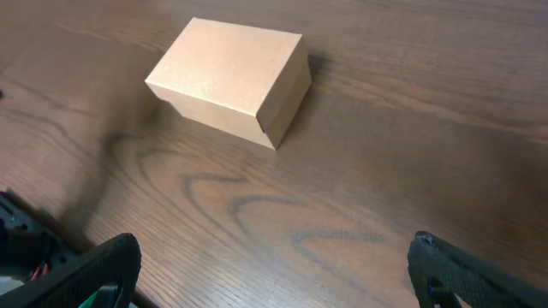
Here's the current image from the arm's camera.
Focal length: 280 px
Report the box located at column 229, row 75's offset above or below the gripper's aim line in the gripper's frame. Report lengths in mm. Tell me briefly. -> Roughly 13 millimeters up.
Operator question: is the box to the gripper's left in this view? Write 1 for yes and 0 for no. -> 1
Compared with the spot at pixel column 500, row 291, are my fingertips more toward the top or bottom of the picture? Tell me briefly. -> The fingertips are nearer the top of the picture than the spot at pixel column 500, row 291.
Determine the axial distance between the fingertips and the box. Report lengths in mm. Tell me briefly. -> It's 298 millimeters.
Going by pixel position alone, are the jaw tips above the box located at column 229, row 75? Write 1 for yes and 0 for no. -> 0.
